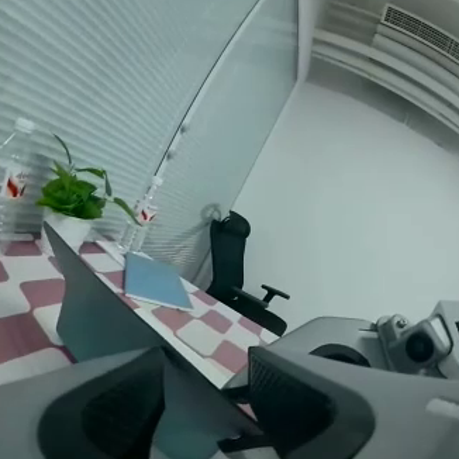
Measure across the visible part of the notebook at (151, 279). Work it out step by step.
Physical span ~ 14.6 cm
Edges: (125, 273), (184, 288)
Span in the image = sqrt((184 - 125)**2 + (288 - 273)**2) = 61 px
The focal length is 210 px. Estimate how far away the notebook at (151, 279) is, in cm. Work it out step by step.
Depth = focal length * physical span / span in the image = 210 * 14.6 / 61 = 50.3 cm
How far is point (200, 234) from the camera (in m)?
1.440
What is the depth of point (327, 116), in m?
1.607
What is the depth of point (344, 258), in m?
1.594
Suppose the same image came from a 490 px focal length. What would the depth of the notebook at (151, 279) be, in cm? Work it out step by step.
Depth = focal length * physical span / span in the image = 490 * 14.6 / 61 = 117.3 cm
